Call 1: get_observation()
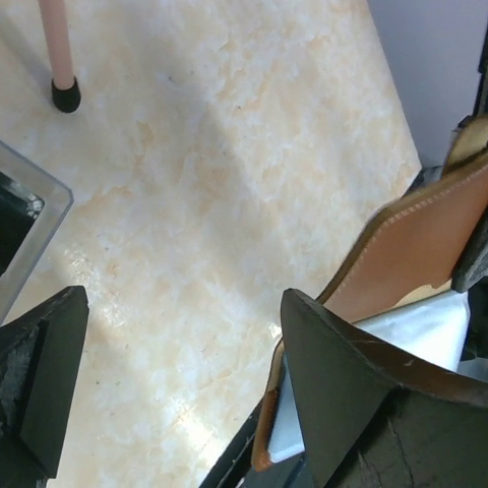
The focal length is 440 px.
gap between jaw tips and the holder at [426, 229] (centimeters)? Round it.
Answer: 8 centimetres
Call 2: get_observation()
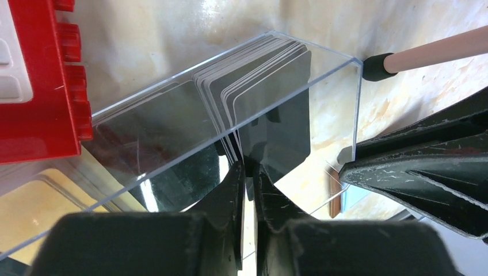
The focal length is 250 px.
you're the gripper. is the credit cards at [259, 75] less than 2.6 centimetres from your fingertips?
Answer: No
